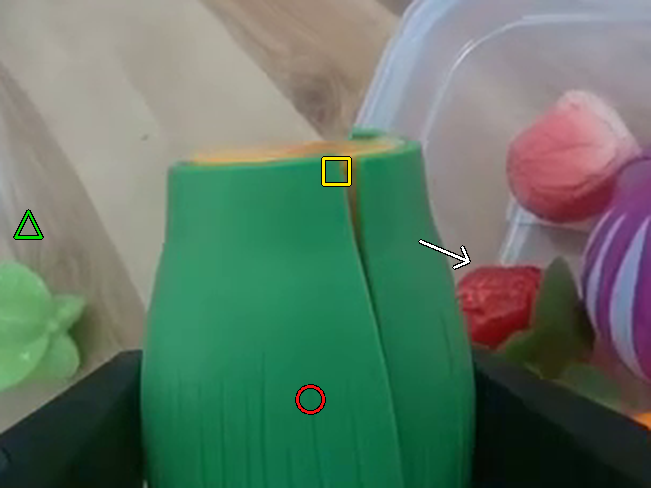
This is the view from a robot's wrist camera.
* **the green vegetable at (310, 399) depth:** 8 cm
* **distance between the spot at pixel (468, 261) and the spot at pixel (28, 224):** 20 cm
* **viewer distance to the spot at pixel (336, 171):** 8 cm
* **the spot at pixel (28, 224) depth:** 30 cm
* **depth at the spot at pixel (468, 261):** 19 cm
